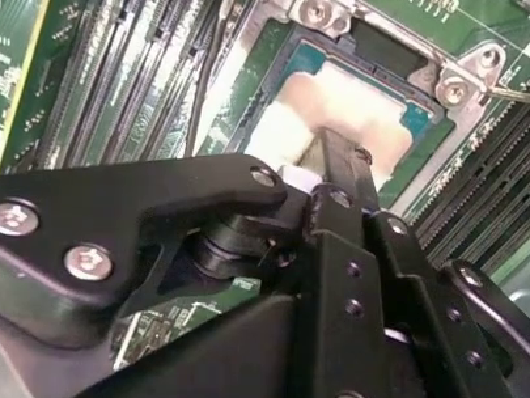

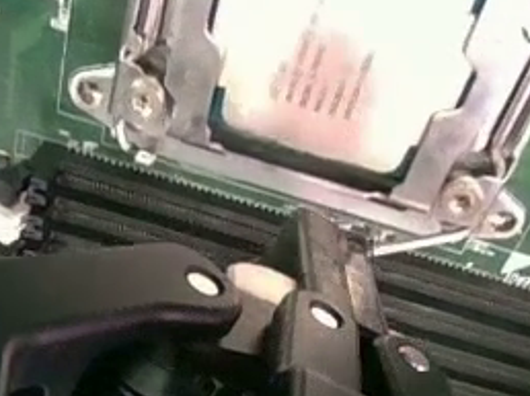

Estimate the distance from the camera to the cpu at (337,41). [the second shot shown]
The cpu at (337,41) lies at roughly 0.159 meters from the camera.
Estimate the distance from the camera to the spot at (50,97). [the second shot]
The camera's distance to the spot at (50,97) comes out to 0.184 meters.
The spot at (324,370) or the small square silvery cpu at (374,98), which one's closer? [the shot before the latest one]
Checking the small square silvery cpu at (374,98) against the spot at (324,370), the one with less depth is the spot at (324,370).
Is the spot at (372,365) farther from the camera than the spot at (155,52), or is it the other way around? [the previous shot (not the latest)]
Between the spot at (155,52) and the spot at (372,365), the one that lies farther from the camera is the spot at (155,52).
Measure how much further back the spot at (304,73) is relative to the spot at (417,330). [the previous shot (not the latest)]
Relative to the spot at (417,330), the spot at (304,73) is further back by 0.055 meters.
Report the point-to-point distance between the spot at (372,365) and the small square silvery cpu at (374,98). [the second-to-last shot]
In the real scene, the spot at (372,365) and the small square silvery cpu at (374,98) are separated by 0.095 meters, point to point.
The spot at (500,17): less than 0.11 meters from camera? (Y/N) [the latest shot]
N.
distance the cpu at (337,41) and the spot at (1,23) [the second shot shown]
The cpu at (337,41) and the spot at (1,23) are 0.071 meters apart.
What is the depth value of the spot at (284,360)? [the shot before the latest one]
As far as I can tell, the spot at (284,360) is 0.075 meters from the camera.
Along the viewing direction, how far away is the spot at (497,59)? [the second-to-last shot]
The range from the camera to the spot at (497,59) is 0.147 meters.
